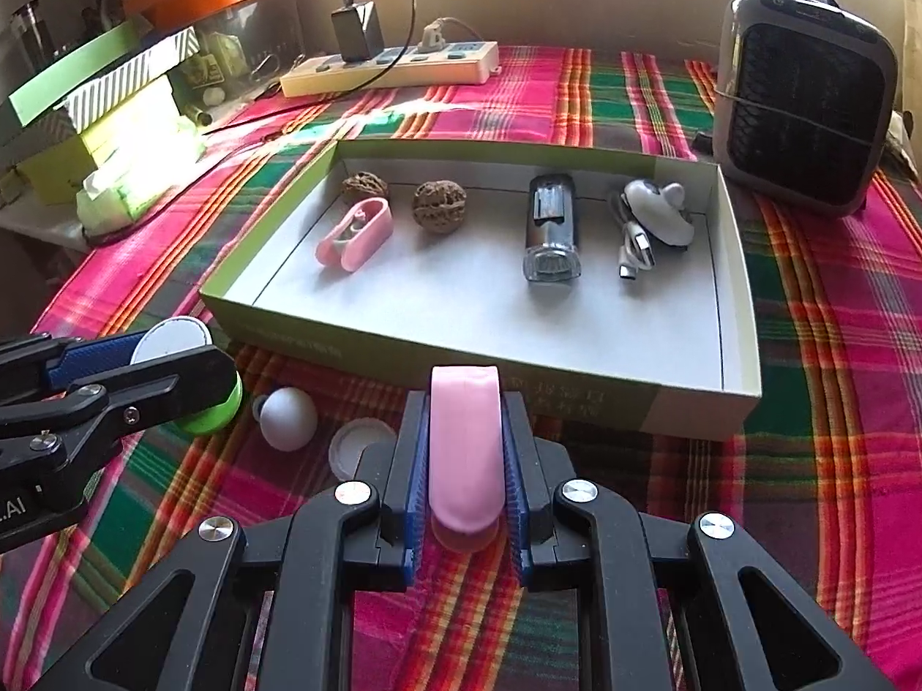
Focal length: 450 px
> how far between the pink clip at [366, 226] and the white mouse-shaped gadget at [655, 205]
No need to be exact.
6 in
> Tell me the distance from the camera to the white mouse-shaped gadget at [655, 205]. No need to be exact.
8 in
